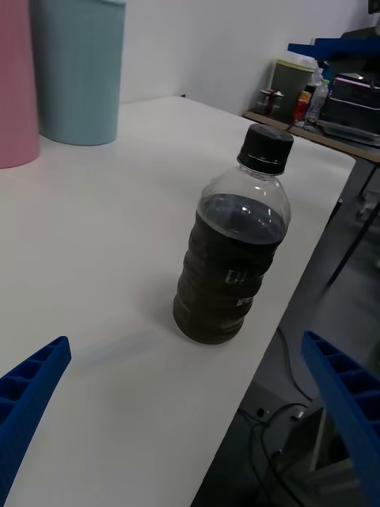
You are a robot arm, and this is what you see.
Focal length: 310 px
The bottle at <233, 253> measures 2.4in across.
